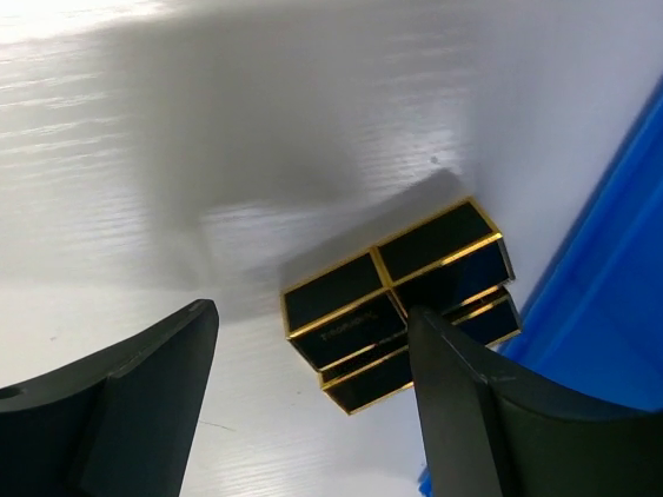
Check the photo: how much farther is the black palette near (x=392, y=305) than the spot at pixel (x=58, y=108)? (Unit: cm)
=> It's 3.2 centimetres deeper.
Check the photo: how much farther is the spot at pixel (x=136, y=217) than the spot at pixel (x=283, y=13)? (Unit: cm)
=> It's 2.4 centimetres deeper.
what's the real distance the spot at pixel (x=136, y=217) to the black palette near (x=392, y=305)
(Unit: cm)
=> About 8.2 centimetres apart.
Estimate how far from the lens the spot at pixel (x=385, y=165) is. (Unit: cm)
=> Roughly 14.0 centimetres from the viewpoint.
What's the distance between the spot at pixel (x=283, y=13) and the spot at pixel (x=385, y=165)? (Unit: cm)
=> It's about 5.1 centimetres.
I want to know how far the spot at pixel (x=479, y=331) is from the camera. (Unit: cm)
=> 15.8 centimetres from the camera.
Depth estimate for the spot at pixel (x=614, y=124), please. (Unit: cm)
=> It's roughly 14.6 centimetres from the lens.
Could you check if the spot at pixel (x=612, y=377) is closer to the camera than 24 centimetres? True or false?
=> true
